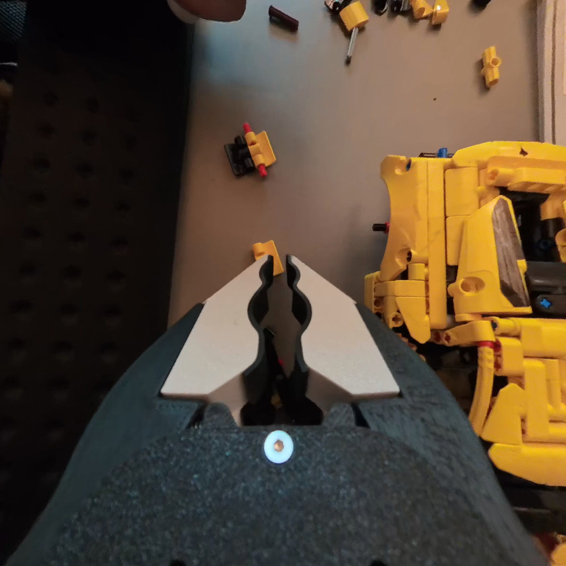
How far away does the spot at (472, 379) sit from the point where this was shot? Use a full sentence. The camera sees the spot at (472, 379) at a depth of 138 mm.
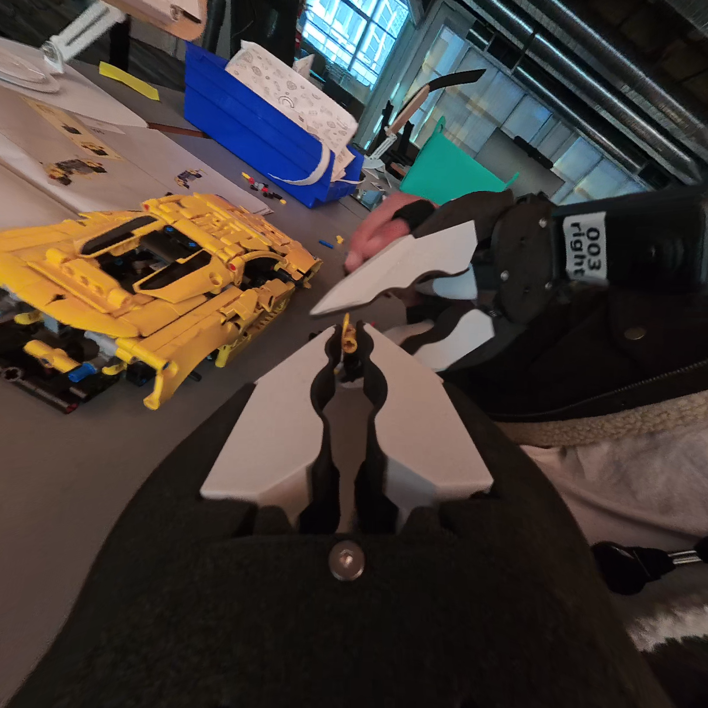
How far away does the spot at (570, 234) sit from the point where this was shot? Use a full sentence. The camera sees the spot at (570, 234) at a depth of 175 mm.
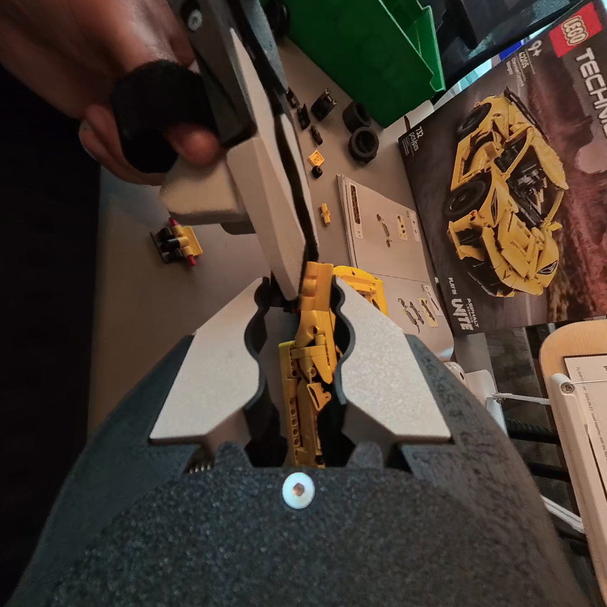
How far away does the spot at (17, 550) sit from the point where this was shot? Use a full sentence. The camera sees the spot at (17, 550) at a depth of 111 mm.
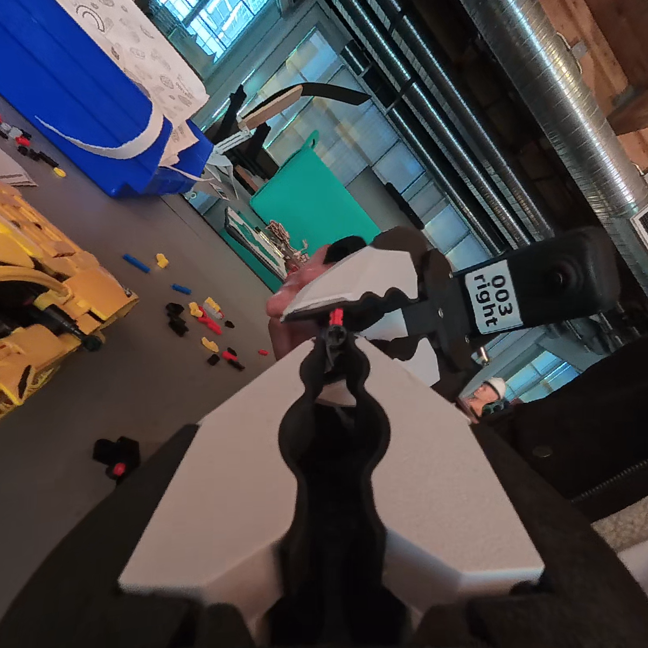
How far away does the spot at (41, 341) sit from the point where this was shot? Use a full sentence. The camera sees the spot at (41, 341) at a depth of 177 mm.
